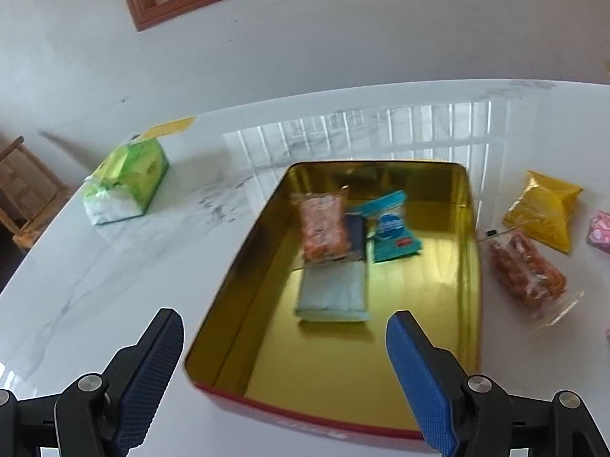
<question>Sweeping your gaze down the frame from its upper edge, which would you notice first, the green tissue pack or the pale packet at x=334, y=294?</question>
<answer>the green tissue pack</answer>
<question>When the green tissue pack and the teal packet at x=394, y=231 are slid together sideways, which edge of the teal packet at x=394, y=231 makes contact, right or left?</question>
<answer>left</answer>
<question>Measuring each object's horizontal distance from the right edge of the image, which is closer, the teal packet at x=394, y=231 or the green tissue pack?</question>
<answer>the teal packet</answer>
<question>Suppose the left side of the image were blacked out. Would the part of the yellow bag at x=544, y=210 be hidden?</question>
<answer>no</answer>
